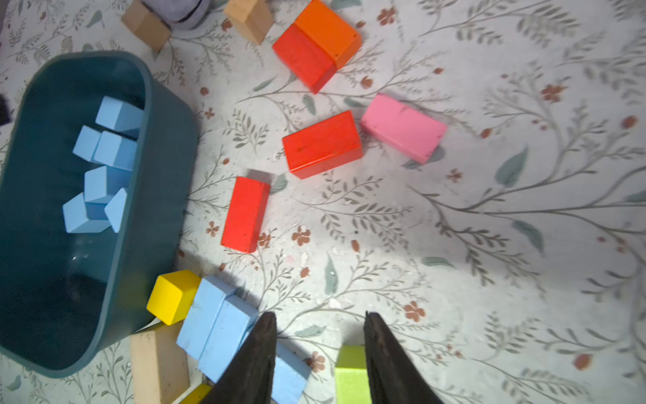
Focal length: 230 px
(1) If I put my fingers on the right side of the green cube at [351, 373], from the camera's view, are they between the green cube at [351, 373] and the blue block at [214, 291]? Format: JSON
Solution: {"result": "no"}
(2) If the gripper and the long blue brick at [236, 316] were listed in the camera's left-to-right order, would the long blue brick at [236, 316] come last? Format: JSON
Solution: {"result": "no"}
(3) Putting the green cube at [351, 373] and the blue block at [214, 291] in a lunchbox without changing their sideways order in the image, on which side does the blue block at [214, 291] end up: left or right? Format: JSON
Solution: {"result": "left"}
